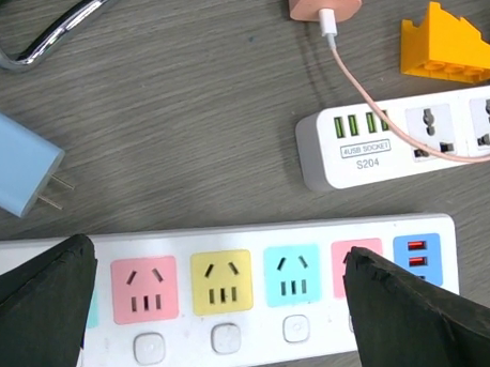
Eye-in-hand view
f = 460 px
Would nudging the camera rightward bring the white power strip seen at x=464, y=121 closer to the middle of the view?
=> yes
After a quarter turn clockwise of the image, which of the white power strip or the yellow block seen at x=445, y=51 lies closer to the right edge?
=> the yellow block
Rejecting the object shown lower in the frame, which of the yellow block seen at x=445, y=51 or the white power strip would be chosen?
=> the yellow block
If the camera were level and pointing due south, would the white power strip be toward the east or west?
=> west
